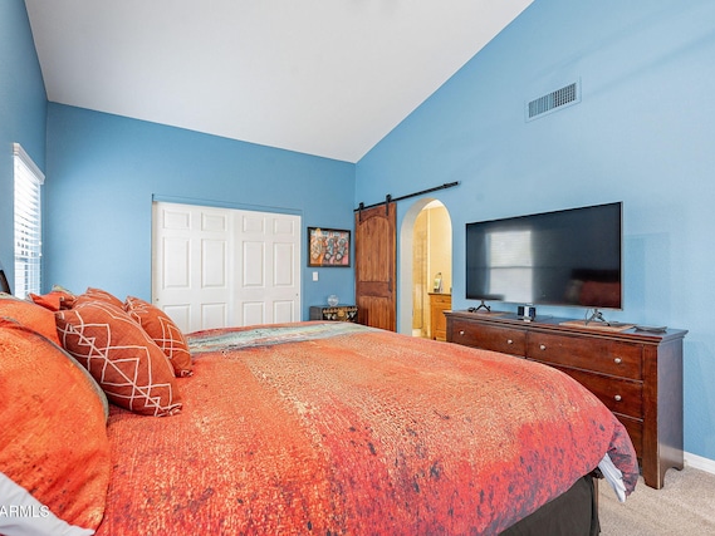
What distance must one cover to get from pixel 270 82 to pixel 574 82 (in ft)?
9.15

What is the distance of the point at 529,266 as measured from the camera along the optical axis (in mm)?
3013

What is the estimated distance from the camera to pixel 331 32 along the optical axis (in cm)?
328

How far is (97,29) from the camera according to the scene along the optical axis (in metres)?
2.92

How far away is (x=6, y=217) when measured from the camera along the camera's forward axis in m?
2.32

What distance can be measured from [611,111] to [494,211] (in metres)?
1.20

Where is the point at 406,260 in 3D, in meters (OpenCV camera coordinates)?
(0.64, -0.10, 4.81)

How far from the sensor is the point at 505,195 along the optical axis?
350 centimetres

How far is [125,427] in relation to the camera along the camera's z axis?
0.95m

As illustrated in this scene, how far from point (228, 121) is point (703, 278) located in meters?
4.52

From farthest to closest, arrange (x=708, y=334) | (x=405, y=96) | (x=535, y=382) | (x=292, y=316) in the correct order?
(x=292, y=316) → (x=405, y=96) → (x=708, y=334) → (x=535, y=382)

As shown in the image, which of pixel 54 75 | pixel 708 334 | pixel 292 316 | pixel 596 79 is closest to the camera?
pixel 708 334

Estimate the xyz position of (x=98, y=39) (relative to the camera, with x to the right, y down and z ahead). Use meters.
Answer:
(-2.10, -1.86, 3.00)

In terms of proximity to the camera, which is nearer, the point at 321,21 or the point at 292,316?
the point at 321,21

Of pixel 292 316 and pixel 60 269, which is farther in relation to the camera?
pixel 292 316

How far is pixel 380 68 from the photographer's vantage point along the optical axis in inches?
149

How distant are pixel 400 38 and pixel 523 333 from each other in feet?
9.41

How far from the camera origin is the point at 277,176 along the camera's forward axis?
493 cm

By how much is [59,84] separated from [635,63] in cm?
485

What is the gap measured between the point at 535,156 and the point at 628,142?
0.71 metres

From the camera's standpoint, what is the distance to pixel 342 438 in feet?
3.05

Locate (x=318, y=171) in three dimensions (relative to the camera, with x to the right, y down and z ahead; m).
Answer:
(-0.56, -1.38, 5.25)

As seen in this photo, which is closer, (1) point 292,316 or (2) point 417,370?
(2) point 417,370
